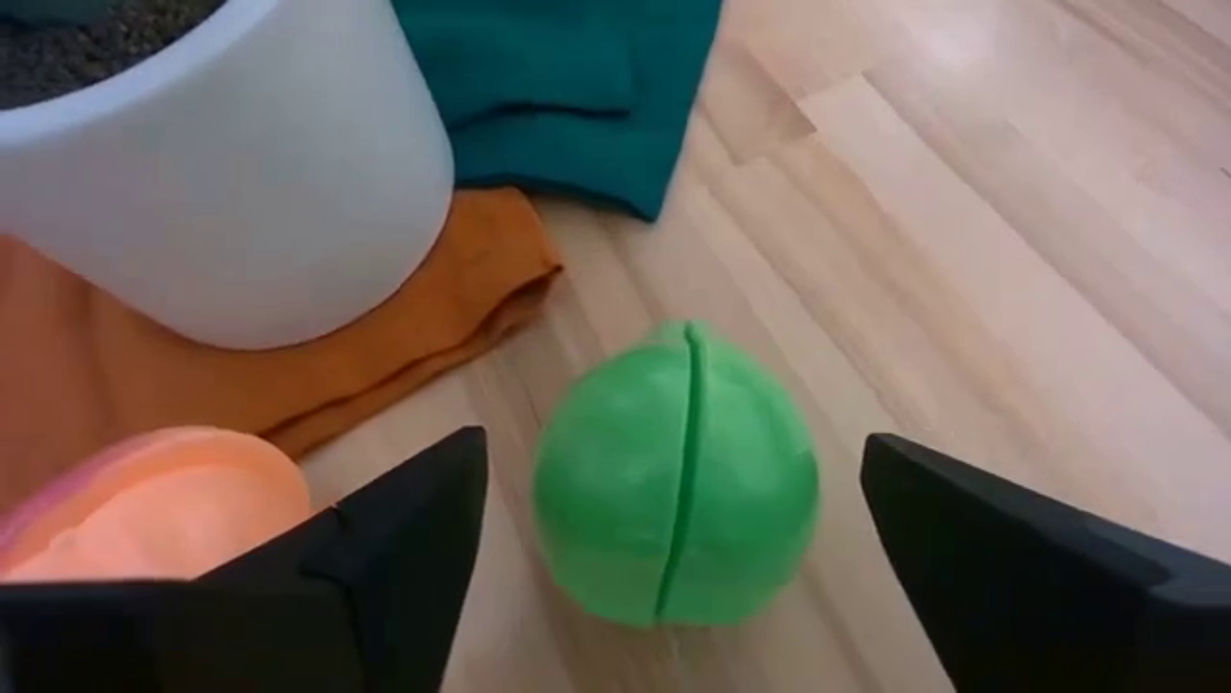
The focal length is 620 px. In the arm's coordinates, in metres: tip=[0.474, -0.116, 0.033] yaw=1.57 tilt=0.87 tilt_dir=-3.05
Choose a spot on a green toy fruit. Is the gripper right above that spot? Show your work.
Green toy fruit: at (672, 503)
Where the gripper would land: (670, 457)
Gap right in the image ≈ 0.000 m
Gap up in the image ≈ -0.013 m
Image right, in the arm's axes = (cos(yaw), sin(yaw)) = (cos(1.57), sin(1.57)) = (0.001, 1.000)
Image up, in the arm's axes = (-sin(yaw), cos(yaw)) = (-1.000, 0.001)
Move = gap right × image right + gap up × image up = 0.000 × (0.001, 1.000) + (-0.013) × (-1.000, 0.001) = (0.013, 0.000) m
New position = tip + move = (0.474, -0.116) + (0.013, 0.000) = (0.487, -0.116) m
Distance to move = √(0.013² + 0.000²) = 0.013 m
Lined up (within 0.02 m)? 0.013 < 0.02, so yes
